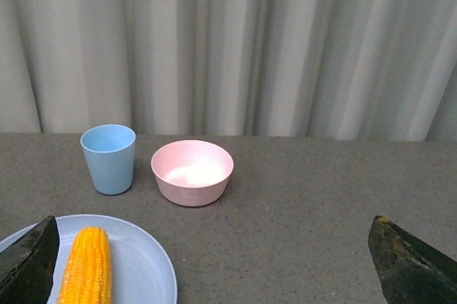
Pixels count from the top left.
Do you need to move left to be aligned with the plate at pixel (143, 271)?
yes
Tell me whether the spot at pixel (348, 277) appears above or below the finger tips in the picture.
below
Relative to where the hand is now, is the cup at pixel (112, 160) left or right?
left
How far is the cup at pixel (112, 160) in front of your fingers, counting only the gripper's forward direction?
35 centimeters
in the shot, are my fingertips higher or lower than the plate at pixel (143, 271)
higher
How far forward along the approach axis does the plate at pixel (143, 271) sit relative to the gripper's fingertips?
22 centimeters
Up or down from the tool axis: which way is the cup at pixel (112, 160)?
down
